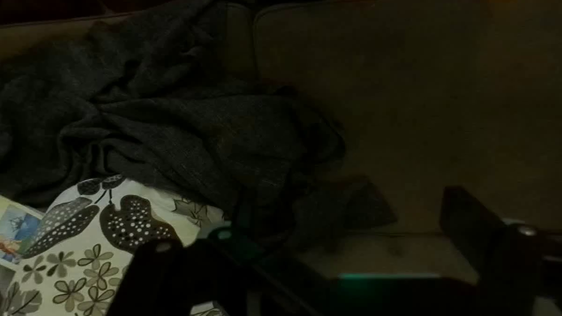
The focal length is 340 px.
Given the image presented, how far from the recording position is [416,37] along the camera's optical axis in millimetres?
709

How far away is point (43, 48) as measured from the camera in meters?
0.833

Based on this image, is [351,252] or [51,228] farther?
[351,252]

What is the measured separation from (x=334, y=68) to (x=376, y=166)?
0.242 metres

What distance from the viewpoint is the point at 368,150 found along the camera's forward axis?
2.582ft

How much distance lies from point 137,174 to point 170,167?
6.6cm

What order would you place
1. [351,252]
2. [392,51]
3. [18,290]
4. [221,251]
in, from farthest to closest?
[351,252] > [392,51] > [18,290] > [221,251]

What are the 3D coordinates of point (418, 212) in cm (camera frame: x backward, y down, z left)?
(-81.4, 13.0, -32.8)

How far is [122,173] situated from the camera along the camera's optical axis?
29.00 inches

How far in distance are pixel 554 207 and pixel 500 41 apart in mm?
393

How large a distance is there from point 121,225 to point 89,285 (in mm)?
113

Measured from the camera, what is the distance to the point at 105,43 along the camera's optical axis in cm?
78.9

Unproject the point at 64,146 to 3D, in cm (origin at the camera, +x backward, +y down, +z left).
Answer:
(-78.7, -2.7, 49.0)

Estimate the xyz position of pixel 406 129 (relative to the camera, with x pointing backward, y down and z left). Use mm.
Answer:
(-761, -64, -278)

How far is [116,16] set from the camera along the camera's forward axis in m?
0.816

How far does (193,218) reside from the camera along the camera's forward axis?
71.5cm

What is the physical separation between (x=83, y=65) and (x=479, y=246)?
2.925ft

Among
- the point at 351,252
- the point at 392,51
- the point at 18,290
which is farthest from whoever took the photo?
the point at 351,252

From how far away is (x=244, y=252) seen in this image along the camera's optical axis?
107 mm

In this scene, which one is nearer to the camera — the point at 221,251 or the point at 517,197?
the point at 221,251

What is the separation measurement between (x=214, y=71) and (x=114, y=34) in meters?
0.242

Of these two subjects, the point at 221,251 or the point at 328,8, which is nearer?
the point at 221,251

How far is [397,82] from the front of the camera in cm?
73.8
